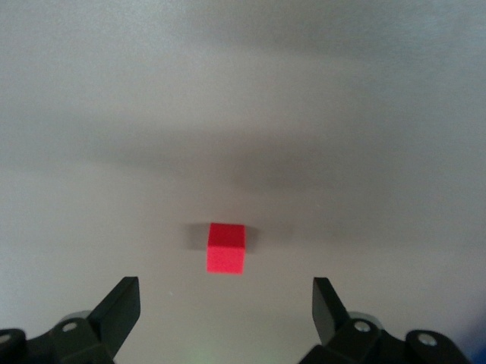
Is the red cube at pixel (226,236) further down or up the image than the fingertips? up
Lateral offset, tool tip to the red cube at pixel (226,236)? 7 millimeters left
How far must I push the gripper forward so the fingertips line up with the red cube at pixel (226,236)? about 108 millimeters
